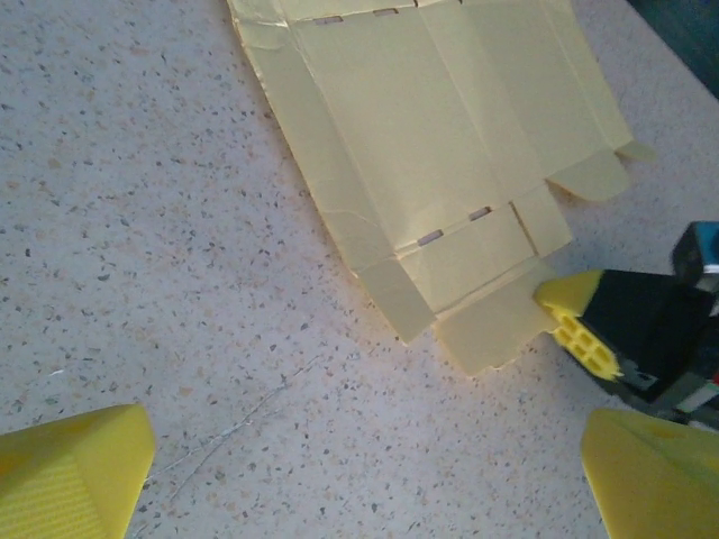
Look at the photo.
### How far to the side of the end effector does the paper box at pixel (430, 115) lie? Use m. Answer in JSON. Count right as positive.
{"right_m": 0.041}

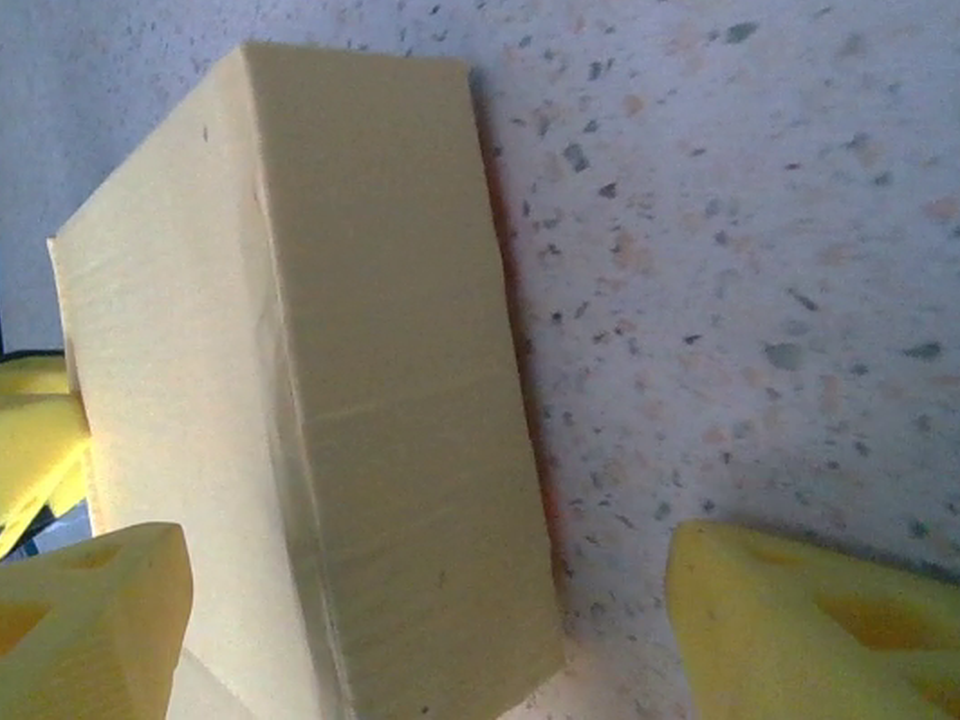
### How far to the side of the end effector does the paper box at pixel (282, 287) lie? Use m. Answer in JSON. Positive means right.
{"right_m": -0.019}

